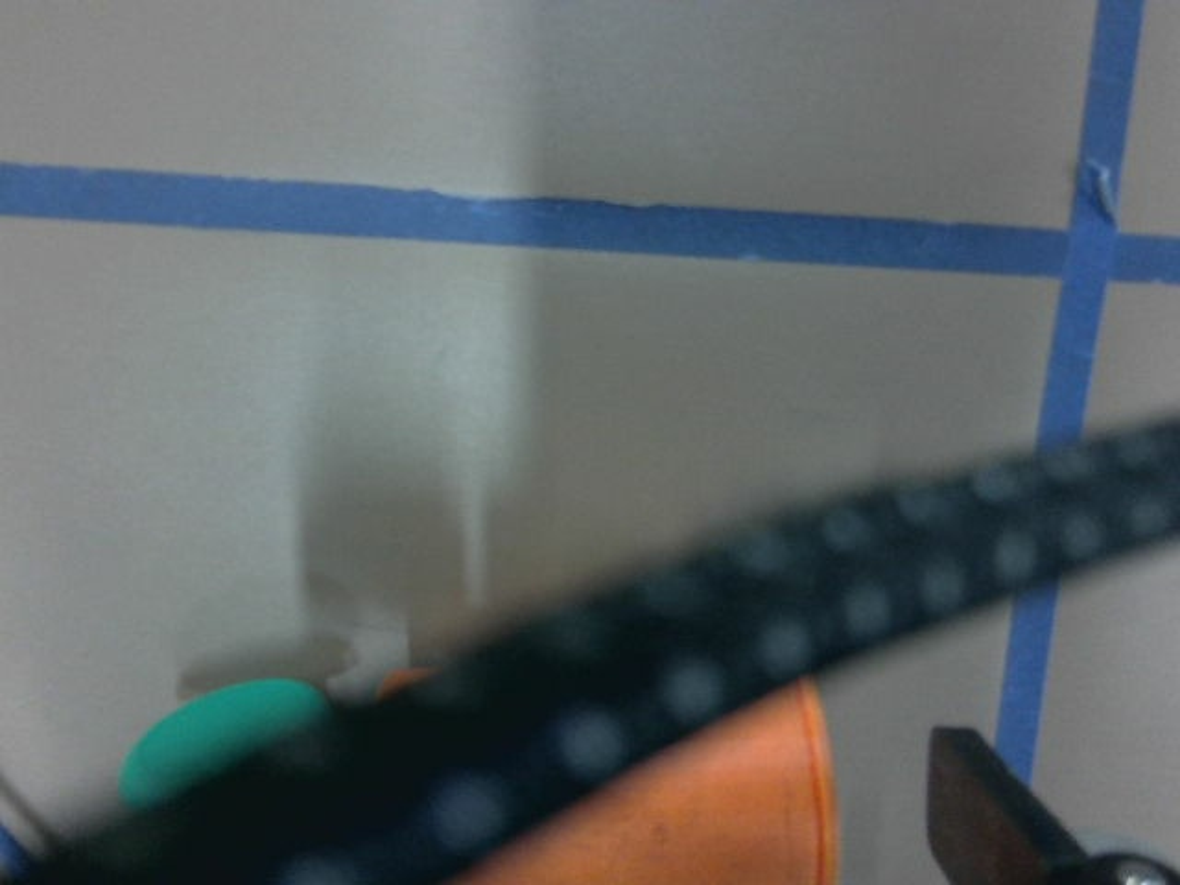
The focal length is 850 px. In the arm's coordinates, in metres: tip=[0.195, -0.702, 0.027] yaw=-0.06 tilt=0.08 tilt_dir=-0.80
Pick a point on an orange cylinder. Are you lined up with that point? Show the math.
Orange cylinder: pixel (731, 806)
Going straight down, the gripper lands at: (660, 751)
Gap right in the picture ≈ 0.012 m
Gap up in the picture ≈ -0.008 m
Picture right, in the arm's axes = (cos(yaw), sin(yaw)) = (cos(-0.06), sin(-0.06)) = (0.998, -0.060)
Picture up, in the arm's axes = (-sin(yaw), cos(yaw)) = (0.060, 0.998)
Move = gap right × picture right + gap up × picture up = 0.012 × (0.998, -0.060) + (-0.008) × (0.060, 0.998) = (0.011, -0.009) m
New position = tip + move = (0.195, -0.702) + (0.011, -0.009) = (0.206, -0.711) m
Length of the move = √(0.011² + (-0.009)²) = 0.014 m
Lined up (within 0.02 m)? 0.014 < 0.02, so yes
